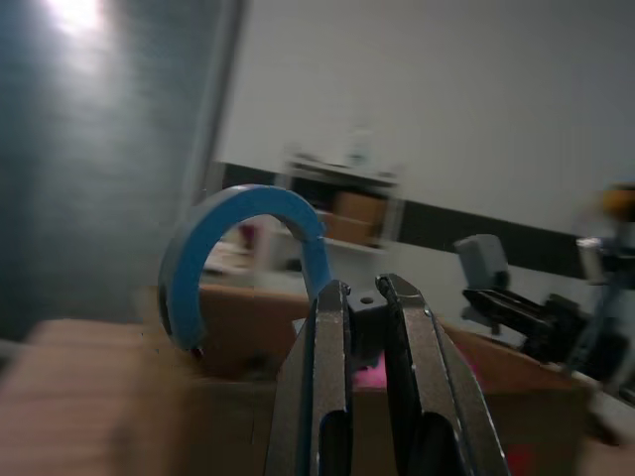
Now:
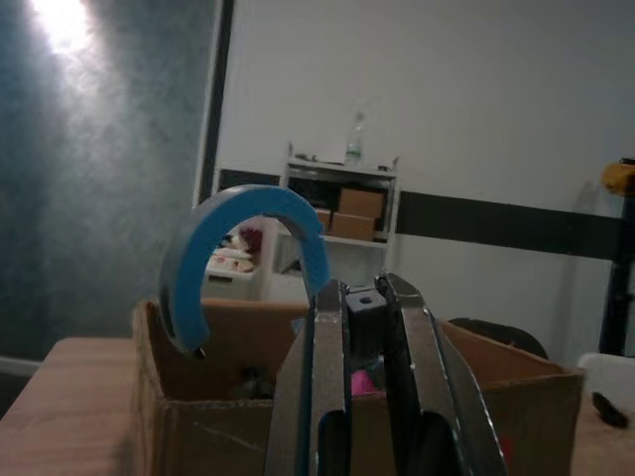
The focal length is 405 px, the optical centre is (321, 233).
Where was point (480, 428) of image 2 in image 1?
on the gripper
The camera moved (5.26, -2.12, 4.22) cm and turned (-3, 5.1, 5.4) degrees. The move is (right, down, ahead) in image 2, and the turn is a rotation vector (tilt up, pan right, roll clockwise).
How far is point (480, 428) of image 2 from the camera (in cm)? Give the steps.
In image 1: it moves with the camera, so can't triangulate
Depth ~ 6.3 cm
